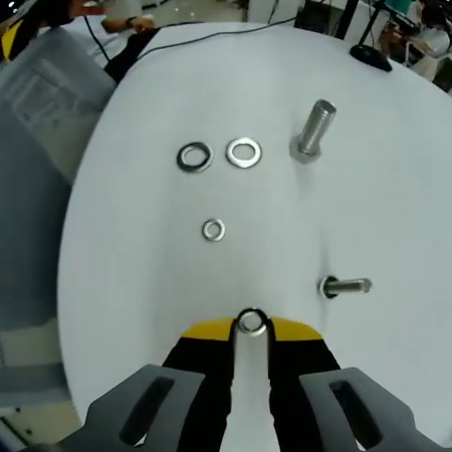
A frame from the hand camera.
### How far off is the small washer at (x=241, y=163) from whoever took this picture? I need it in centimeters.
19.3 centimetres

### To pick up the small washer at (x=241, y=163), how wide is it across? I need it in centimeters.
3.4 centimetres

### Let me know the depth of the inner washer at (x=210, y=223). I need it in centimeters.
17.6 centimetres

